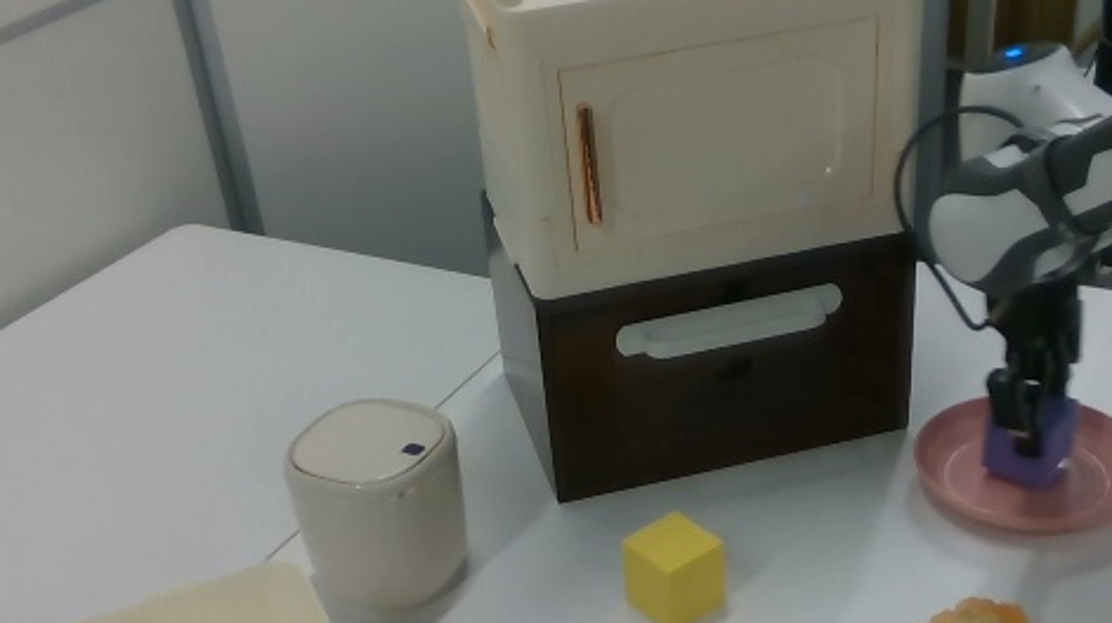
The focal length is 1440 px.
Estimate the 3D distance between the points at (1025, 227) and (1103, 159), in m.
0.089
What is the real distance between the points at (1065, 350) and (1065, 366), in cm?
1.7
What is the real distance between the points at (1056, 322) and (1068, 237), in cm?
24.7
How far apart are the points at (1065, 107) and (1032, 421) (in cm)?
29.3
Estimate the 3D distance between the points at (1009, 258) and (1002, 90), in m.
0.152
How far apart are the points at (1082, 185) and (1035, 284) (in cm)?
27.5
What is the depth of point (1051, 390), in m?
1.273
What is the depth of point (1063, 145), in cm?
91.0
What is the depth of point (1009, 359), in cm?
119.5
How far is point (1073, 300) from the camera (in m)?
1.171
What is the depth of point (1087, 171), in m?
0.894
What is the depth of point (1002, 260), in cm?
99.4
